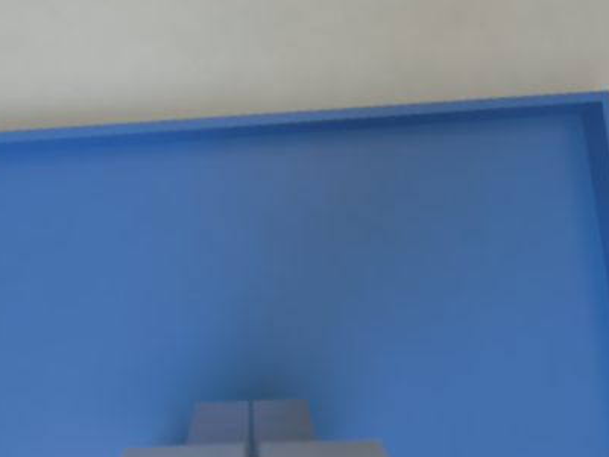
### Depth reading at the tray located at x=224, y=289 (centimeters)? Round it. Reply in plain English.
18cm.

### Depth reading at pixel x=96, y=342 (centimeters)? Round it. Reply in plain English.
17cm.

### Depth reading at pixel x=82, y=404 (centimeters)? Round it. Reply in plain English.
17cm.

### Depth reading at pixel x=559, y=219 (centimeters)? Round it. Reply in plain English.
20cm.

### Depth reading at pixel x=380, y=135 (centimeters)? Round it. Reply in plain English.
20cm.

